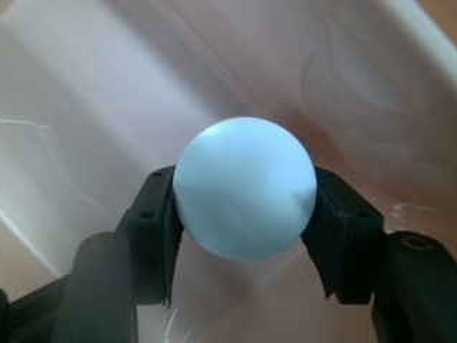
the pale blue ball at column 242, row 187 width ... 3.8cm
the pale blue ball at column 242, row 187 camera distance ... 8.1cm
